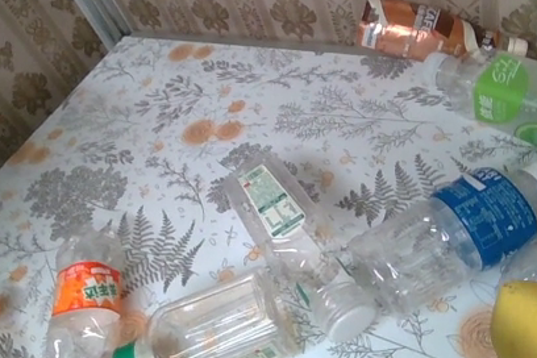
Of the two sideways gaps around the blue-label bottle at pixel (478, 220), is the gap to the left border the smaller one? No.
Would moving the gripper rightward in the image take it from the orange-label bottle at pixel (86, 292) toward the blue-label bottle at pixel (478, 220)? Yes.
